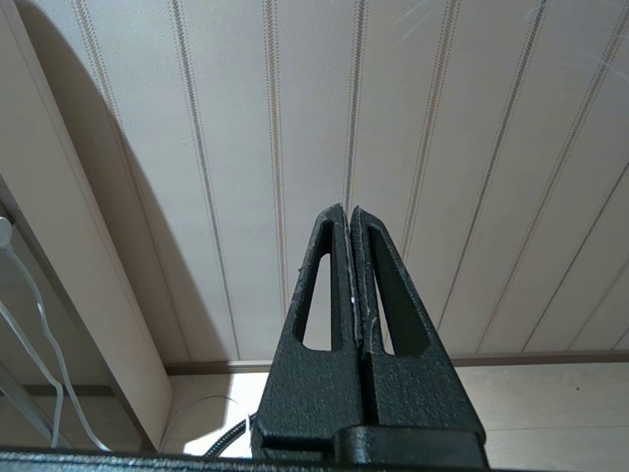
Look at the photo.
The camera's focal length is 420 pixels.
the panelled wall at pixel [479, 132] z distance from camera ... 63 cm
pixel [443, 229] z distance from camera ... 76 cm
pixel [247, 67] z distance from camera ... 59 cm
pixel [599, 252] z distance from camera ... 76 cm
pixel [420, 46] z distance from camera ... 56 cm
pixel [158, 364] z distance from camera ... 101 cm
